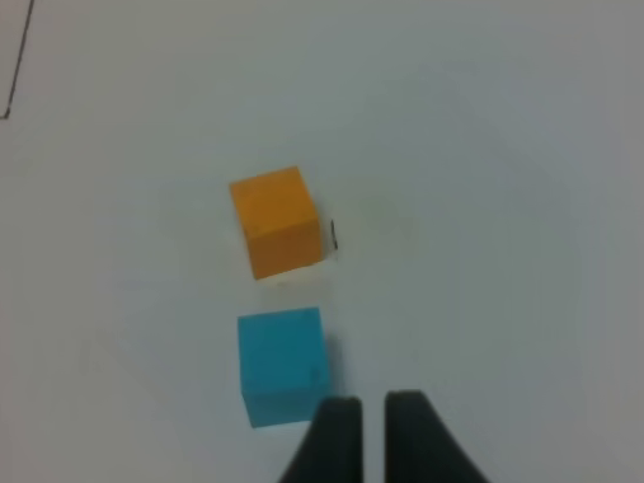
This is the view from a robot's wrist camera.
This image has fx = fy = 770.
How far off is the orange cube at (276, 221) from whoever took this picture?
399 millimeters.
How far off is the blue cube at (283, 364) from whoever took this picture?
353 millimeters.
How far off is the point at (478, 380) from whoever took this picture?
383 millimeters.
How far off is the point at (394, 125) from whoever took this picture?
496 millimeters.
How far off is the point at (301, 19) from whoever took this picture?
567 millimeters.
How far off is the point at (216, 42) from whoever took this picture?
554 millimeters.
